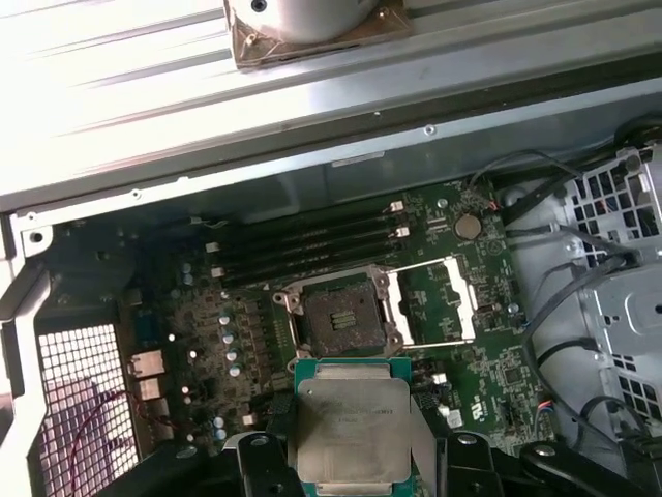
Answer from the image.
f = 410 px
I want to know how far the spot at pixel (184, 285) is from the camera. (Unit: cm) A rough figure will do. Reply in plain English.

The camera is separated from the spot at pixel (184, 285) by 33 cm.

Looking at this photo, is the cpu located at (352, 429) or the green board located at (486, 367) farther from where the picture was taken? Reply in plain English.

As for the cpu located at (352, 429) and the green board located at (486, 367), the farther away is the green board.

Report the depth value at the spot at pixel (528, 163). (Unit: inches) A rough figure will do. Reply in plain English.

The z-distance from the camera to the spot at pixel (528, 163) is 13 in.

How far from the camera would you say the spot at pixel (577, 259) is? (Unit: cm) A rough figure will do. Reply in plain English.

The spot at pixel (577, 259) sits 34 cm from the camera.

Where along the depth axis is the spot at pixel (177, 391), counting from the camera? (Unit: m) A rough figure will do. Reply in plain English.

In this image, the depth of the spot at pixel (177, 391) is roughly 0.32 m.

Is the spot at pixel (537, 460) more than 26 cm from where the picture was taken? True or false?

False

